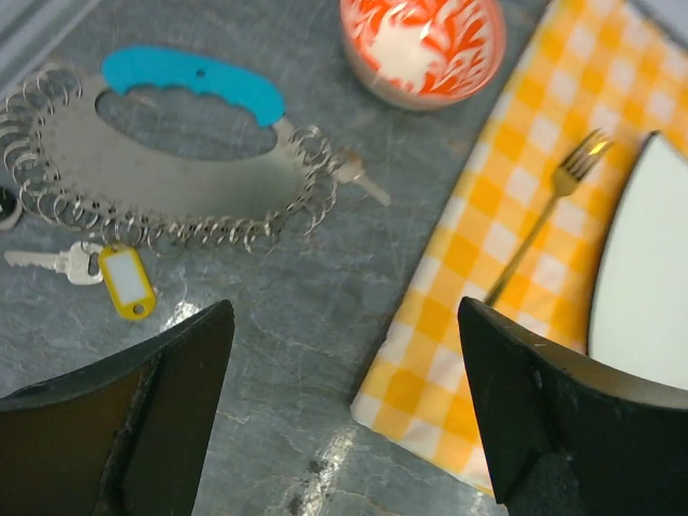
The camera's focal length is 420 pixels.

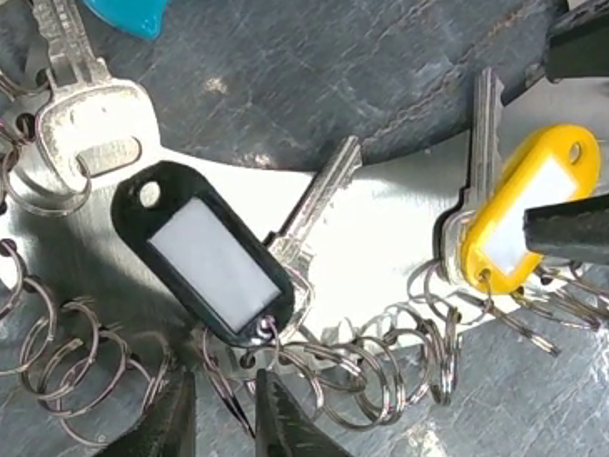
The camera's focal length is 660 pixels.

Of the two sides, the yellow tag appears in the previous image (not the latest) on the left.
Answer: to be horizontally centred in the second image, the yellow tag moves left.
